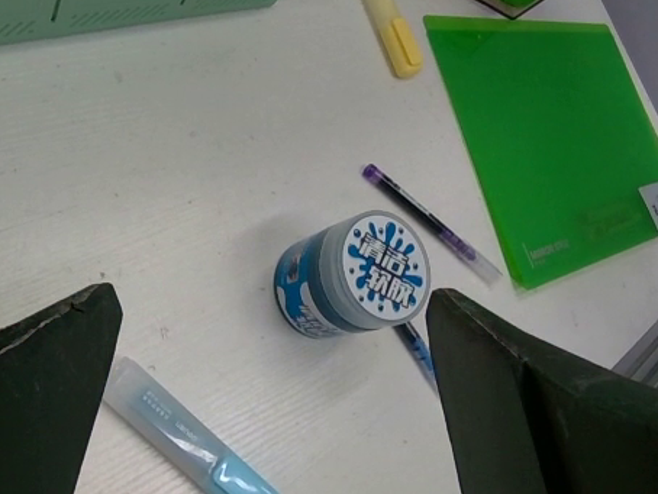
the point at x=10, y=236 depth from viewpoint (centimeters): 27.3
the point at x=223, y=215 z distance from camera (centimeters): 34.2
Euclidean the point at x=10, y=236–the point at x=168, y=388 (centimeters): 11.2
the point at x=168, y=388 vs the point at x=358, y=477 farther: point at x=358, y=477
camera range to the point at x=392, y=357 (centimeters): 38.8
3D distance between the point at x=7, y=247 and the point at x=392, y=357 (centimeters): 24.4
the point at x=16, y=13 z-depth (centimeters): 27.1
distance camera to the point at x=7, y=247 (centimeters): 27.1
